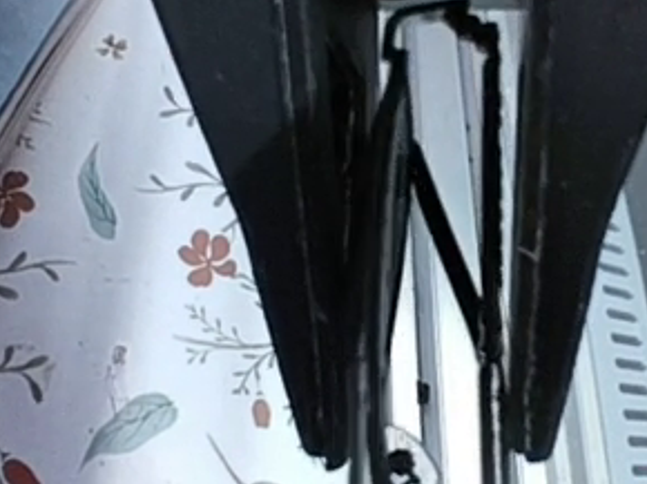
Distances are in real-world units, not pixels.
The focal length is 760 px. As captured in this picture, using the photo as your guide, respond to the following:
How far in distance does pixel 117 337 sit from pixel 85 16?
4.48 inches

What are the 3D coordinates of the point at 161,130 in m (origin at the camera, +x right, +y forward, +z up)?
(-0.053, 0.242, 0.035)

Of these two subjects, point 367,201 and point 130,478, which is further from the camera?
point 130,478

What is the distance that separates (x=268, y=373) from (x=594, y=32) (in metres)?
0.165

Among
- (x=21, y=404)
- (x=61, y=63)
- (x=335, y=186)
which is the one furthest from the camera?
(x=61, y=63)

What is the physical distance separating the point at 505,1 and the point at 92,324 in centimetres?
14.0

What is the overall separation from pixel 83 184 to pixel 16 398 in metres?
0.068

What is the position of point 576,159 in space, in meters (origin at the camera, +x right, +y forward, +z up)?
(0.028, 0.081, 0.009)

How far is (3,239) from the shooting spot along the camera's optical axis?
20.3 cm

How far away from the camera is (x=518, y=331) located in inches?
3.53

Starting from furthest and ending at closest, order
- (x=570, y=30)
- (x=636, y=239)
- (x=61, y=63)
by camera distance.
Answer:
(x=636, y=239)
(x=61, y=63)
(x=570, y=30)

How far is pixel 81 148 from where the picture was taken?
22.7 cm

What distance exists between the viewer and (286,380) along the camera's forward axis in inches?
3.84

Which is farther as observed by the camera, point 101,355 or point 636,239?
point 636,239

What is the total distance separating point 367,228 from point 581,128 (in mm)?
38

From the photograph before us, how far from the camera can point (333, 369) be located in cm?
10.0

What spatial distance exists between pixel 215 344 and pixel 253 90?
0.467ft

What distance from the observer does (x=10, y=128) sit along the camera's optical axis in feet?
0.699

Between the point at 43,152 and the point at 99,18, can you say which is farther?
the point at 99,18

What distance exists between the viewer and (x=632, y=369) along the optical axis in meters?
0.284

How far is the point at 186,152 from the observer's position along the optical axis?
0.797ft

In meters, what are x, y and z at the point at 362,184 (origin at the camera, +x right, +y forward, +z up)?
(0.006, 0.111, 0.009)

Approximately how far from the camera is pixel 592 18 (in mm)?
75
